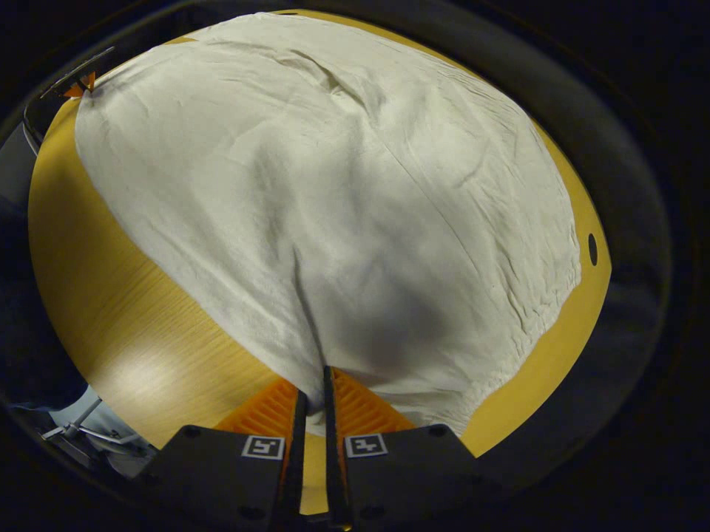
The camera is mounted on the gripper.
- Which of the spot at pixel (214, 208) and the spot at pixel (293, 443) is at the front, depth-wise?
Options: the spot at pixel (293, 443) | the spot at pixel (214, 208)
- the spot at pixel (293, 443)
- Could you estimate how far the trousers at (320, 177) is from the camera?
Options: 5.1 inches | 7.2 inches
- 5.1 inches
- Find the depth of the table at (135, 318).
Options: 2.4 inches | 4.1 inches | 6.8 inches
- 4.1 inches
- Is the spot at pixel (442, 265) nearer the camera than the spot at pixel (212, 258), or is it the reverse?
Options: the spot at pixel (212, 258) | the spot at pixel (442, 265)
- the spot at pixel (212, 258)
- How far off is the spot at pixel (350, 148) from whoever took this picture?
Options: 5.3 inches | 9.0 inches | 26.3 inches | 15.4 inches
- 5.3 inches
